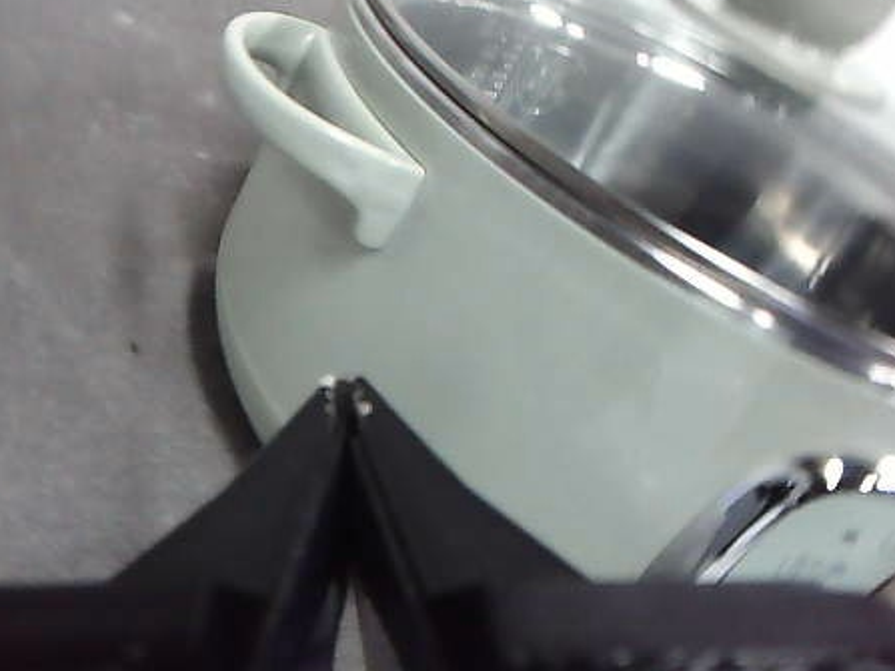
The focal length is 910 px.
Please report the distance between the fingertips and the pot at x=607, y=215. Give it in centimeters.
8.2 centimeters

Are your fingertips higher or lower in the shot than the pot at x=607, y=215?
lower

